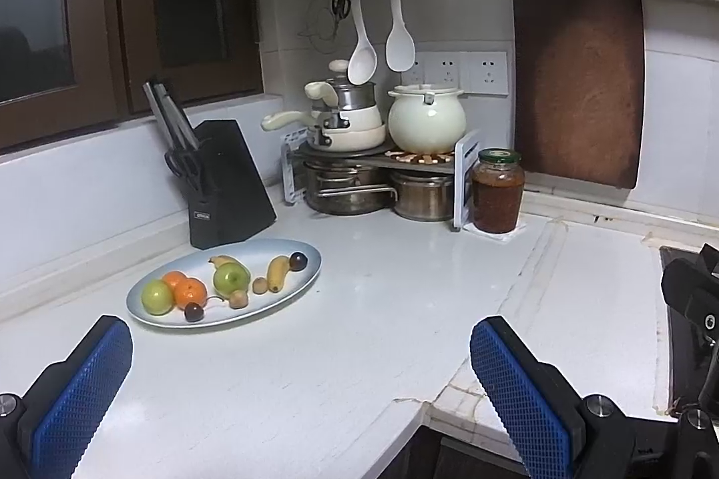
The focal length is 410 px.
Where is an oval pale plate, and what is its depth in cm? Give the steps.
Location: (303, 283)
Endpoints: (127, 307), (320, 264)
Apparent span = √((320 − 127)² + (307 − 264)²) = 198 px
True span ≈ 30.2 cm
Depth = focal length × true span / apparent span = 410 × 30.2 / 198 = 62.5 cm
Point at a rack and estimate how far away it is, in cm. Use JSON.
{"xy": [406, 166], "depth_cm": 74.0}
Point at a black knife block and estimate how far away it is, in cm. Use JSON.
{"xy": [226, 183], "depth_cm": 72.9}
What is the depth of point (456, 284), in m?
0.568
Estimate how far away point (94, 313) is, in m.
0.568
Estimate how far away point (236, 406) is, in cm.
38.8
